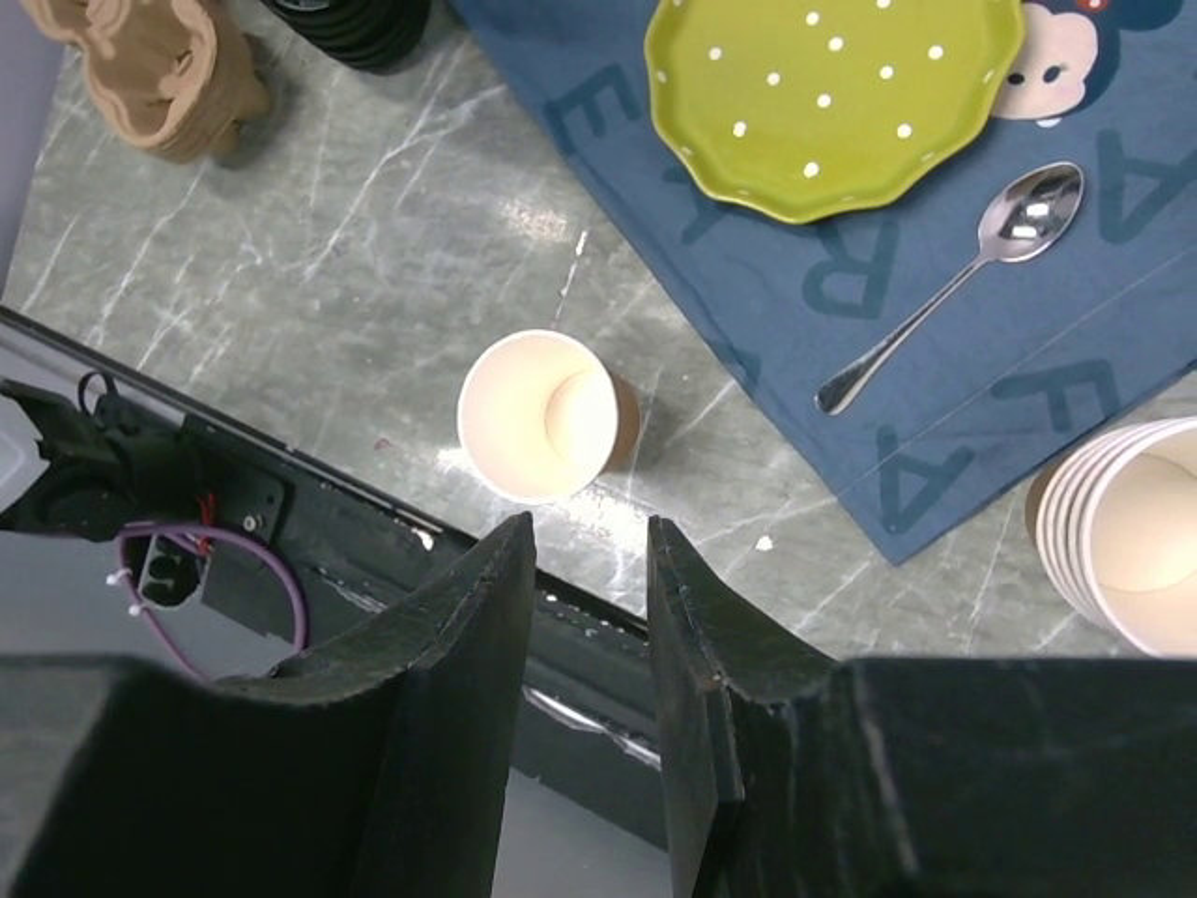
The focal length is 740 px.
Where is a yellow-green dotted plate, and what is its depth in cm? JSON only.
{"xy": [805, 111], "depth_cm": 41.0}
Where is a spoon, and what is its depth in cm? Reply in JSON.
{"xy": [1029, 216], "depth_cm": 36.8}
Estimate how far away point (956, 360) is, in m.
0.392
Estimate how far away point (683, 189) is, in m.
0.436
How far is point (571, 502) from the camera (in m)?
0.466
